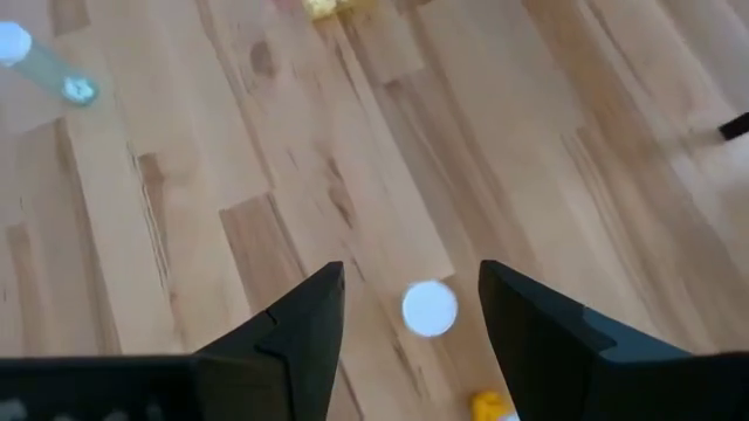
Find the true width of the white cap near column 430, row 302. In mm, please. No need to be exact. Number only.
26
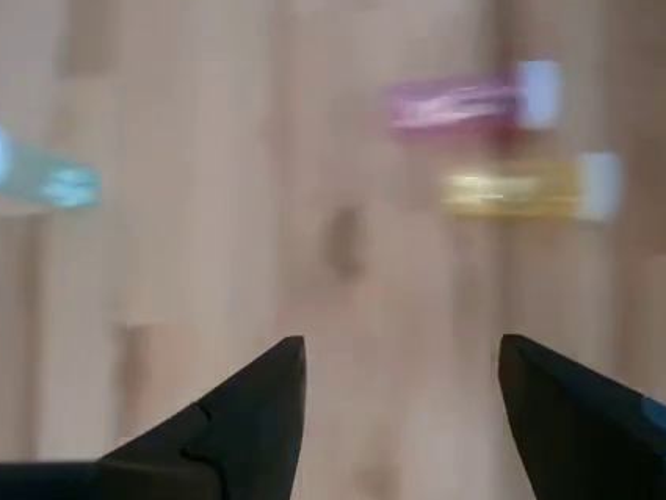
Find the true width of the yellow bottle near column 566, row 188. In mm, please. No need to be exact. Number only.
23
